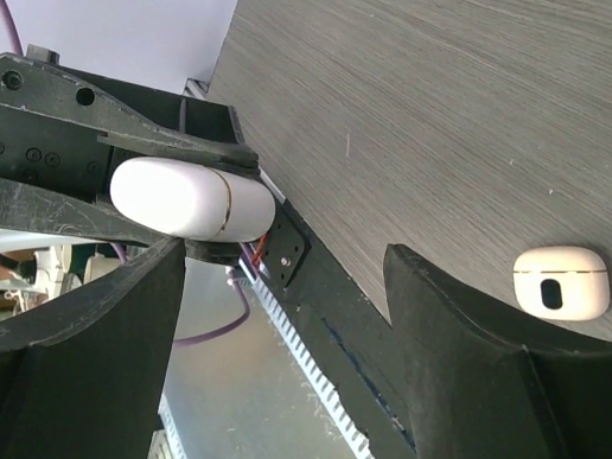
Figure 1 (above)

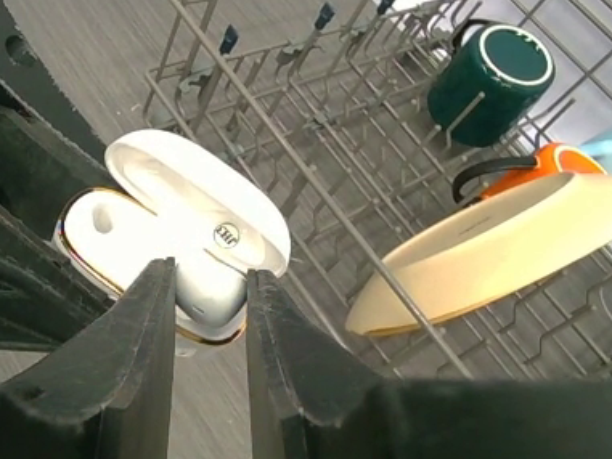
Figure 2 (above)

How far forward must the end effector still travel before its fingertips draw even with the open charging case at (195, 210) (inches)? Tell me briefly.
Around 0.8 in to go.
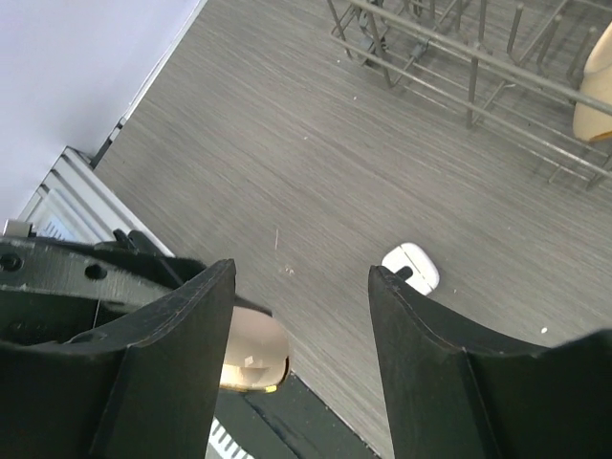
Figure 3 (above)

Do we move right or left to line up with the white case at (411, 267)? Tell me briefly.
right
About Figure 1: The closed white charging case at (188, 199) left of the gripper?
yes
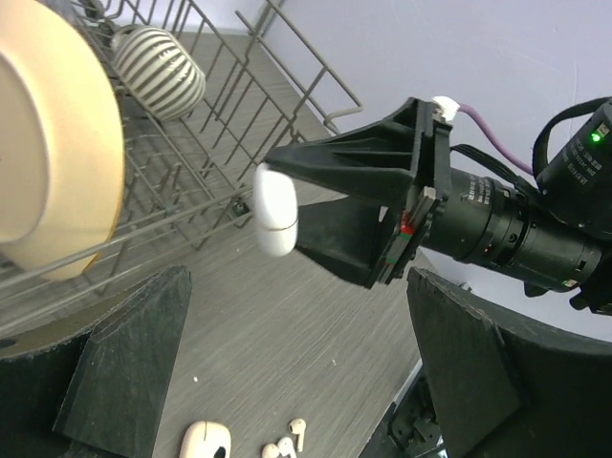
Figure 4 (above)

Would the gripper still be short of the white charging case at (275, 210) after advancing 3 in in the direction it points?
no
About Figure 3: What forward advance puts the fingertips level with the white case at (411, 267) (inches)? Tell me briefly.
4.7 in in the pointing direction.
